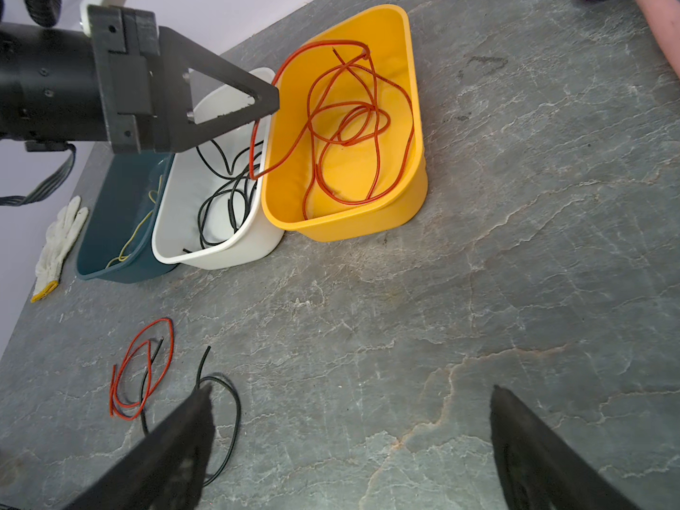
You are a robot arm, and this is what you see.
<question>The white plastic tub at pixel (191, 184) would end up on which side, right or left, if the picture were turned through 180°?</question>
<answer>right</answer>
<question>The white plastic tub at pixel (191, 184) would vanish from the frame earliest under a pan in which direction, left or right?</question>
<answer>right</answer>
